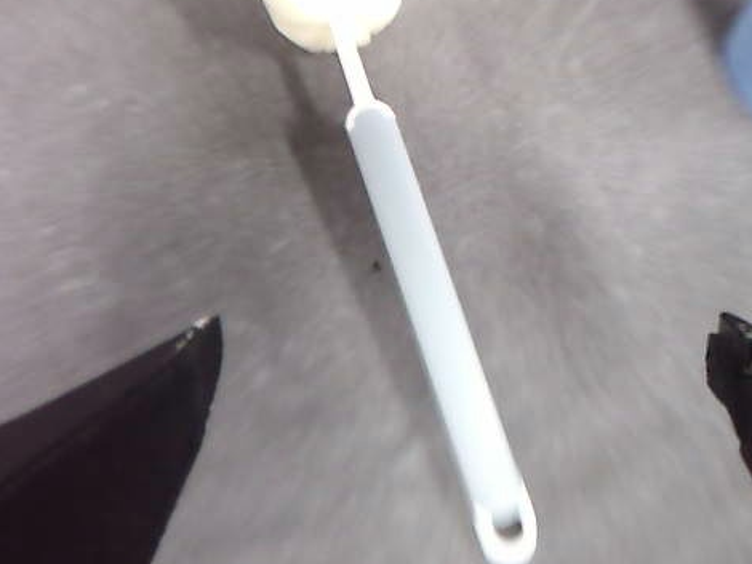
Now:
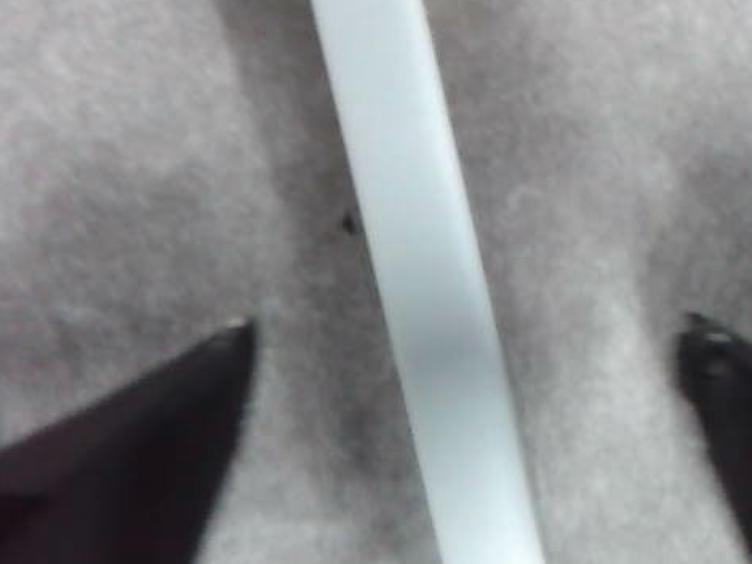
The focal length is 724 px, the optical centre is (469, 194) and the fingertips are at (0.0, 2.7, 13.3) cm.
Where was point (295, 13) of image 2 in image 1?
[339, 162]
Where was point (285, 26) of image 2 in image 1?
[335, 168]
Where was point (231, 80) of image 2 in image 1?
[309, 199]
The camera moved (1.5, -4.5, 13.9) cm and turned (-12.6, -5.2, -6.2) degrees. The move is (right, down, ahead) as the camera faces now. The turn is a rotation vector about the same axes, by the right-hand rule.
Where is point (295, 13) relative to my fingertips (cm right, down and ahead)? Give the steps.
Match in image 1: (339, 162)
Lens distortion: small
With the camera's turn undone = (339, 162) rotated by (12.6, 5.2, 6.2) degrees = (416, -11)
Disparity in x = 416 - 295 = 121 px
Pixels from centre = 416 - 469 = -53 px
Depth = (focal length × move right - pixels from centre × move ahead) / disparity = (724 × 1.5 - (-53) × 13.9) / 121 = (1086 - (-736.7)) / 121 = 1822.7 / 121 = 15.1 cm
Right of the camera = (x - centre x) × depth / focal length = (295 - 469) × 15.1 / 724 = -3.6 cm
Down from the camera = (y - centre y) × depth / focal length = (13 - 194) × 15.1 / 724 = -3.8 cm
Offset = (right, down, depth) - fingertips = (-3.6, -3.8, 15.1) - (0.0, 2.7, 13.3) = (-3.6, -6.5, 1.8) cm
Between the fingers? no
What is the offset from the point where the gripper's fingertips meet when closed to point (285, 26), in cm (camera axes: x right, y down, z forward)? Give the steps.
Match in image 1: (335, 168)
Lens distortion: small
With the camera's turn undone = (335, 168) rotated by (12.6, 5.2, 6.2) degrees = (411, -5)
Disparity in x = 411 - 285 = 126 px
Pixels from centre = 411 - 469 = -58 px
Depth = (focal length × move right - pixels from centre × move ahead) / disparity = (724 × 1.5 - (-58) × 13.9) / 126 = (1086 - (-806.2)) / 126 = 1892.2 / 126 = 15.0 cm
Right of the camera = (x - centre x) × depth / focal length = (285 - 469) × 15.0 / 724 = -3.8 cm
Down from the camera = (y - centre y) × depth / focal length = (26 - 194) × 15.0 / 724 = -3.5 cm
Offset = (right, down, depth) - fingertips = (-3.8, -3.5, 15.0) - (0.0, 2.7, 13.3) = (-3.8, -6.2, 1.7) cm
Between the fingers? no
